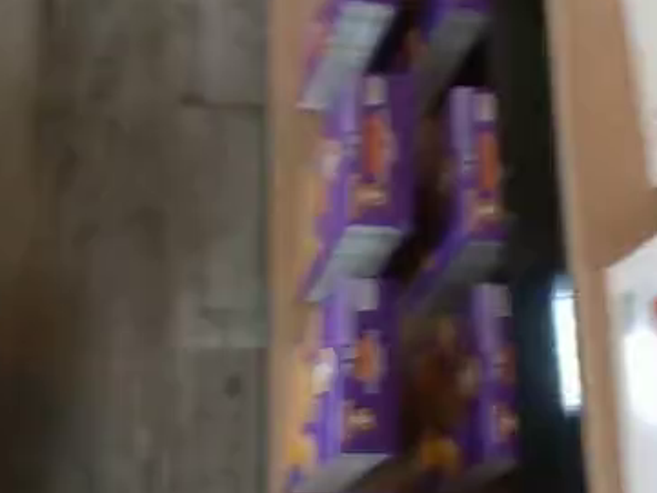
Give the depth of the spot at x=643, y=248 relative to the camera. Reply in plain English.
That's 35.1 centimetres.
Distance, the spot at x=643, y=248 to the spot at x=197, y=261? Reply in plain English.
81.7 centimetres or so.
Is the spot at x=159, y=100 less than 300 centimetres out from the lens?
Yes.
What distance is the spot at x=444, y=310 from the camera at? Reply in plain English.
Close to 106.0 centimetres.
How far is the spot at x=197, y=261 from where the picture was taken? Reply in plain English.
About 113.3 centimetres from the camera.
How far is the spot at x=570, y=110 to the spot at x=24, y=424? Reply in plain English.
Estimated: 77.1 centimetres.
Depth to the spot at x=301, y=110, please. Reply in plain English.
113.5 centimetres from the camera.
